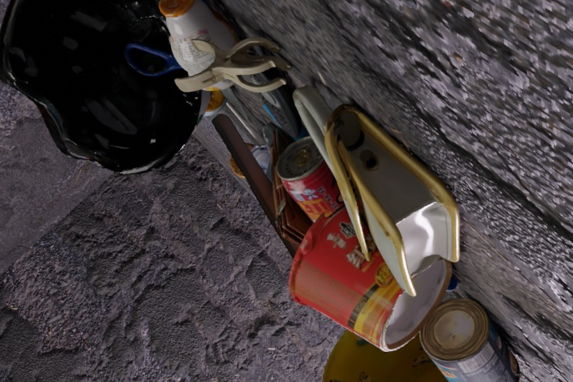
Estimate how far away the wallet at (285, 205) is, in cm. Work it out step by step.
Opposite edges: (272, 130), (300, 244)
True size across the view ≈ 13.2 cm
Size in pixels = √((300 − 272)² + (244 − 130)²) = 117 px
Focal length ≈ 770 px
Depth = focal length × true size / size in pixels = 770 × 13.2 / 117 = 86.9 cm
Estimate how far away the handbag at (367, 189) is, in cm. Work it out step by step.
Opposite edges: (293, 93), (459, 259)
True size across the view ≈ 19.5 cm
Size in pixels = √((459 − 293)² + (259 − 93)²) = 235 px
Depth = focal length × true size / size in pixels = 770 × 19.5 / 235 = 63.9 cm
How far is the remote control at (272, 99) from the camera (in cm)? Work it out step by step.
Opposite edges: (253, 48), (299, 137)
True size across the view ≈ 9.7 cm
Size in pixels = √((299 − 253)² + (137 − 48)²) = 100 px
Depth = focal length × true size / size in pixels = 770 × 9.7 / 100 = 74.7 cm
